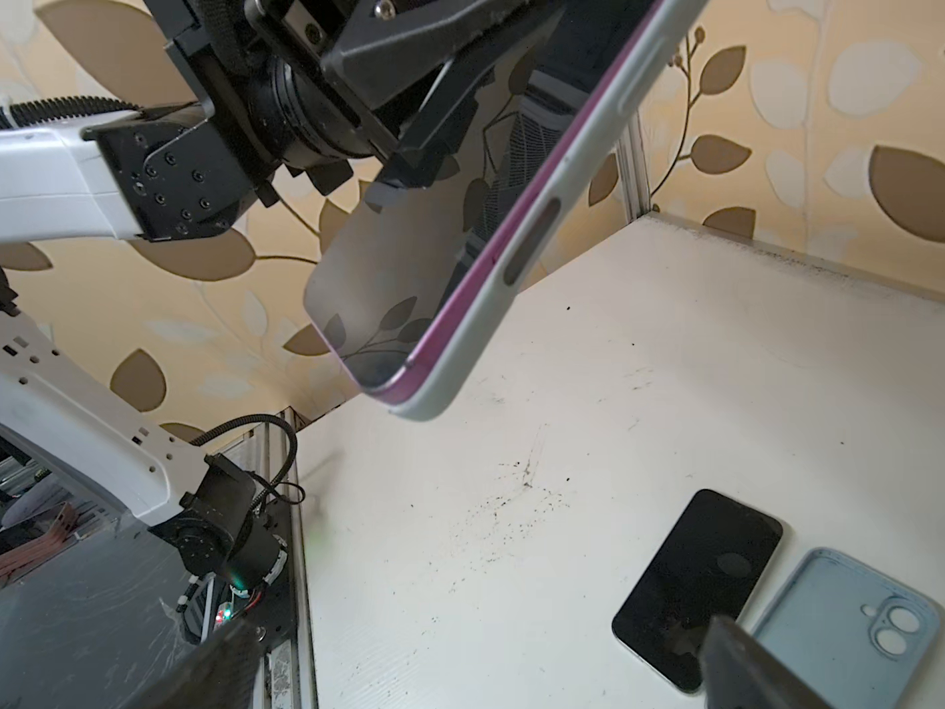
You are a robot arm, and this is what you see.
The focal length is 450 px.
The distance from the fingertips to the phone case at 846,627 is 33.8 centimetres.
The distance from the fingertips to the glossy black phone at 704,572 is 32.4 centimetres.
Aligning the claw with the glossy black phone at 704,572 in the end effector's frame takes 18.0 centimetres to the right and 19.0 centimetres down.
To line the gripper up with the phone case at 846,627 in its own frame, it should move 25.0 centimetres to the right and 18.2 centimetres down.
